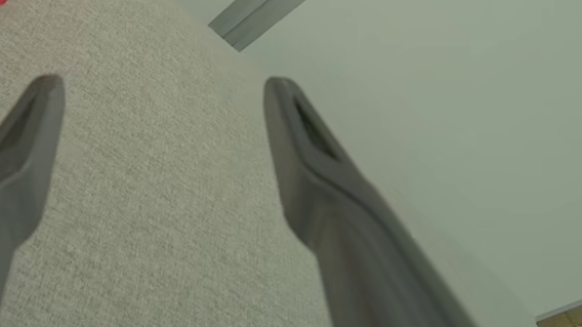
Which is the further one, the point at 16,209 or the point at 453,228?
the point at 453,228

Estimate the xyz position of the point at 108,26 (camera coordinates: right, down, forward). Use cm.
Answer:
(-11.7, -8.9, 30.8)

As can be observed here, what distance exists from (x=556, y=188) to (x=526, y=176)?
2.69 inches

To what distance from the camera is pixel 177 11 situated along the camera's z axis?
1.362 ft

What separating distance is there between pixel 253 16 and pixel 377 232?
740 millimetres

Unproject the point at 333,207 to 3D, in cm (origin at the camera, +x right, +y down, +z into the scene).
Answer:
(0.6, 0.6, 8.1)

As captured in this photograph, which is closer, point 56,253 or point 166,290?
point 56,253

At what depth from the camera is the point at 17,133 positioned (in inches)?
3.10

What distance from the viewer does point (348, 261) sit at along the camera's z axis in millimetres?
78

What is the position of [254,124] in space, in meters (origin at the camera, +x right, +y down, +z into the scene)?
(-0.028, -0.030, 0.407)

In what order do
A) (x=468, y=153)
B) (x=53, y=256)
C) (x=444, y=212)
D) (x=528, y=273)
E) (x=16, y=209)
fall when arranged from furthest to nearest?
1. (x=528, y=273)
2. (x=444, y=212)
3. (x=468, y=153)
4. (x=53, y=256)
5. (x=16, y=209)

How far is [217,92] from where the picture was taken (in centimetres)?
38.2

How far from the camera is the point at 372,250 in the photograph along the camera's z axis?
3.03 inches

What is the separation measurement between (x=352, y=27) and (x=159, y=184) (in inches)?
23.77

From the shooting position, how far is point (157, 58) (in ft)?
1.10

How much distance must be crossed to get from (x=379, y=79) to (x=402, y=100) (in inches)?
2.39

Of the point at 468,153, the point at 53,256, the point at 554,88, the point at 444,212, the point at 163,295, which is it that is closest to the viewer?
the point at 53,256

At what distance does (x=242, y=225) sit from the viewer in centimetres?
31.7

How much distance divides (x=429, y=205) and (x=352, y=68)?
0.36 m

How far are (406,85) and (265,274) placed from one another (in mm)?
644

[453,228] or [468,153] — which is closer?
[468,153]

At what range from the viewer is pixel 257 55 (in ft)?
2.71

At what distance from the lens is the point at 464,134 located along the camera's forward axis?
979 mm
